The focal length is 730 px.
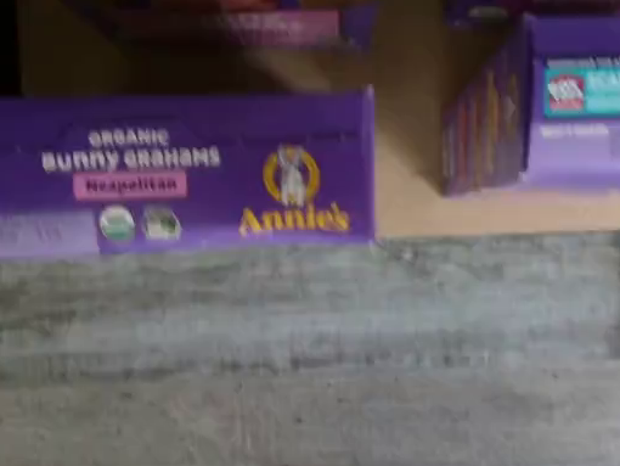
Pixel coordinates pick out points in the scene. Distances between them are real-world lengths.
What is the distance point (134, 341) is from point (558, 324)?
0.280 meters

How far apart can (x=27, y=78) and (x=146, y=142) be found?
9.51 inches

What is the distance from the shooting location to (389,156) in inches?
16.01

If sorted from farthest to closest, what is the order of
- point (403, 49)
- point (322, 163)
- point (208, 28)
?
point (403, 49) > point (208, 28) > point (322, 163)

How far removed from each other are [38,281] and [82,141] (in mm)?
315

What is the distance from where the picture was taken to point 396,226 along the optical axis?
0.410 m

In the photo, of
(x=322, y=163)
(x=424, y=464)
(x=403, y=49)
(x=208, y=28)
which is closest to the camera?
(x=322, y=163)

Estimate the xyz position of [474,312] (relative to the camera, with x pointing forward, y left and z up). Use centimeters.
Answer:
(47.5, -10.8, -5.2)

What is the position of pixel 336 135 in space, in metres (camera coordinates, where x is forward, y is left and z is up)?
(0.207, -0.007, 0.027)

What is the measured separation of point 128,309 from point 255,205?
30.8 cm

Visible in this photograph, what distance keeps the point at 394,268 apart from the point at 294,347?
0.084 meters

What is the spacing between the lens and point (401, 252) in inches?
18.87

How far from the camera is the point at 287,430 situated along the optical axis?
0.483 metres

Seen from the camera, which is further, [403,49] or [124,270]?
[124,270]

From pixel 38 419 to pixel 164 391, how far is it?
0.284 ft

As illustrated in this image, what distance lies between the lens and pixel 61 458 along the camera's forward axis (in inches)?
19.45

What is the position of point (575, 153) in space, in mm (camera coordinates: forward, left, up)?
(205, -75, 22)

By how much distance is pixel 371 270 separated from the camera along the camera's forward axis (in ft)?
1.577

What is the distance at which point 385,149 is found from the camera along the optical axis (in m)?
0.406

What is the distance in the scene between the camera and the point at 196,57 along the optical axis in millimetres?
409

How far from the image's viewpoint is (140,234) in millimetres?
211

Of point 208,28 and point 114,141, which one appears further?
point 208,28

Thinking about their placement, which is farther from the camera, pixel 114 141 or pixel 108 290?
pixel 108 290
